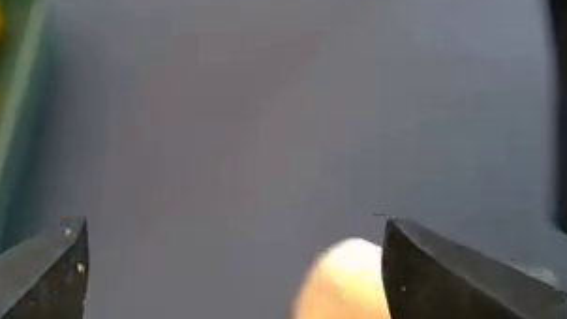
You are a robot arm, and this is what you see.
Find the depth of pixel (89, 171). Roughly is fine. Write numbers in words. -> twenty-seven centimetres
What is the distance between pixel (199, 181) and pixel (541, 30), measured point to point? Roughly is fine. Write numbers in words. -> eighteen centimetres
how far is it pixel (425, 8) to pixel (160, 81)
Roughly is fine. Write numbers in words. -> fourteen centimetres
please estimate depth for pixel (199, 181)
Roughly is fine. Write numbers in words. -> twenty-seven centimetres
